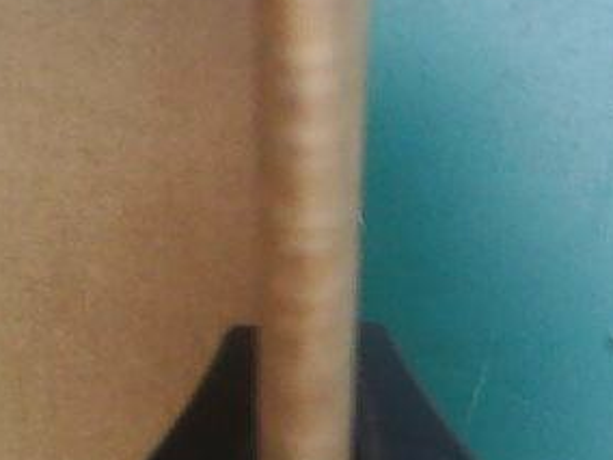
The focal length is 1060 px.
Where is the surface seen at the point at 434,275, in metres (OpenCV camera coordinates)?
(0.036, 0.012, 0.301)

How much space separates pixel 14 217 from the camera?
0.539 feet

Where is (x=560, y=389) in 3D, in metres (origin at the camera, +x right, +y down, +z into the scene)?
(0.068, 0.043, 0.295)

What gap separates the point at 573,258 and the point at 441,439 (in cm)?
20.7

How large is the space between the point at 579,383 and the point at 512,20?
0.329 feet

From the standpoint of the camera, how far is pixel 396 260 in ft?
0.992

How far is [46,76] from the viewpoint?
158mm

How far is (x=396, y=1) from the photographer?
0.299 meters

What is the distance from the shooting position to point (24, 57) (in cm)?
15.7

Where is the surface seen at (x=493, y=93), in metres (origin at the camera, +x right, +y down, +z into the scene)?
(0.052, -0.038, 0.295)

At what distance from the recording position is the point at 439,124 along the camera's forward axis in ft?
0.980

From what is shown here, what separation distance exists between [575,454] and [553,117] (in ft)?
0.297

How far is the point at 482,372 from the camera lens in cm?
29.9

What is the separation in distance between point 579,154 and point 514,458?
0.084 meters

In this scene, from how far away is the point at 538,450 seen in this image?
0.297m

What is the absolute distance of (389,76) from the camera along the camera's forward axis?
0.301 metres

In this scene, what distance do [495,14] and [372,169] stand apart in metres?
0.056

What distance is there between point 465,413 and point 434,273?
0.039 metres
